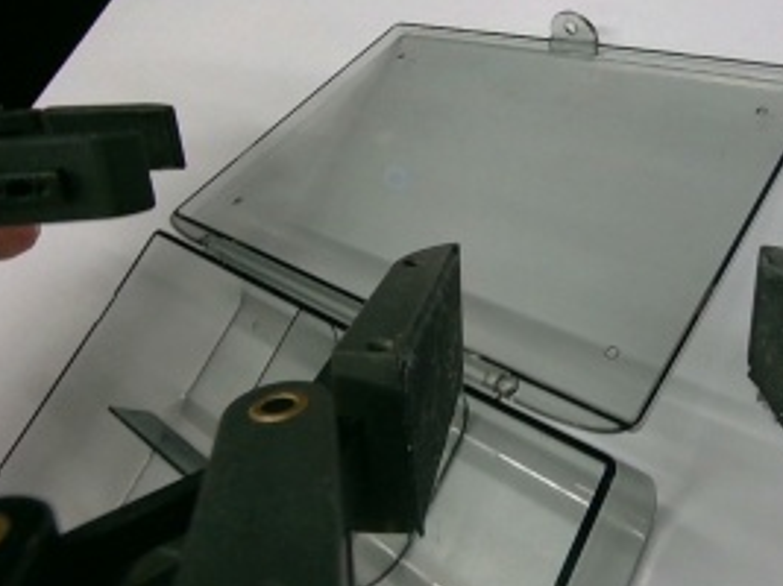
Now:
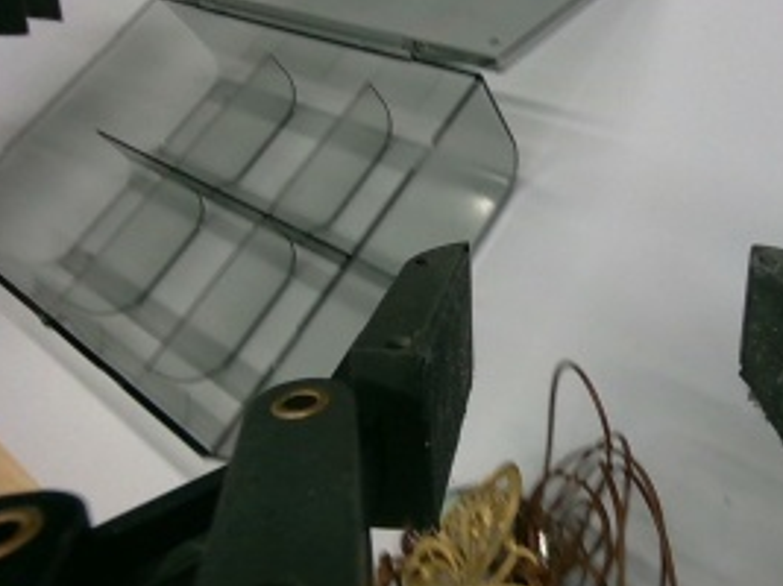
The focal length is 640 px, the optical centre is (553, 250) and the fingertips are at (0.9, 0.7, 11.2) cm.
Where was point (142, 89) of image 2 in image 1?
[150, 348]
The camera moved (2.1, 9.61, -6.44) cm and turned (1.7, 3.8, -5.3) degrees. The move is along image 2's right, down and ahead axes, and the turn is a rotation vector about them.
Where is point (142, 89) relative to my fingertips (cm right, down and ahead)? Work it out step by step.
Match in image 1: (150, 348)
Lens distortion: small
With the camera's turn undone = (150, 348) rotated by (-1.7, -3.8, 5.3) degrees = (77, 331)
Shift in y = 331 - 89 = 242 px
Pixels from centre = 331 - 250 = 81 px
Depth = (focal length × move down - pixels from centre × move ahead) / shift = (640 × 9.61 - 81 × (-6.44)) / 242 = (6150.4 - (-521.64)) / 242 = 6672.04 / 242 = 27.6 cm
Right of the camera ≈ -17.9 cm
Down from the camera ≈ -7.1 cm
From the fingertips = (right, down, depth) - fingertips = (-17.9, -7.1, 27.6) - (0.9, 0.7, 11.2) = (-18.8, -7.8, 16.4) cm
Is that point where the fingertips would close? no
